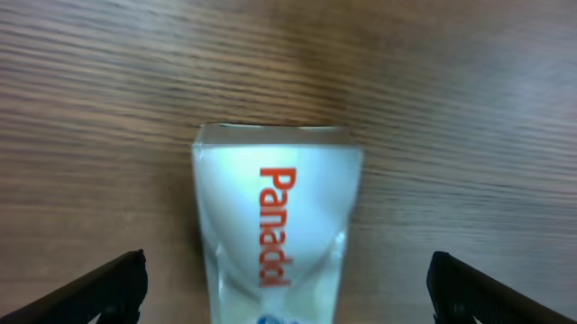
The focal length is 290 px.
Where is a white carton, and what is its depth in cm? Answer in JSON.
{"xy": [277, 174], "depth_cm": 8.6}
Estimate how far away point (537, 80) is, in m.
0.11
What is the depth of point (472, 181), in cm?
12.6
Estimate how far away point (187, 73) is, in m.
0.10
